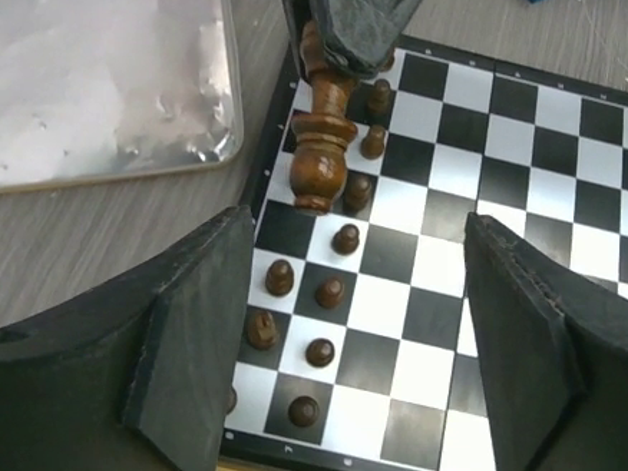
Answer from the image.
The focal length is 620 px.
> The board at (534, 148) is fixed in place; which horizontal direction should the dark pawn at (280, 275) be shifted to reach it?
right
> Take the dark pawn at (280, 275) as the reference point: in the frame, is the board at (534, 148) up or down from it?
up
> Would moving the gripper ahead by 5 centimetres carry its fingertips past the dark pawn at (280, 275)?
no
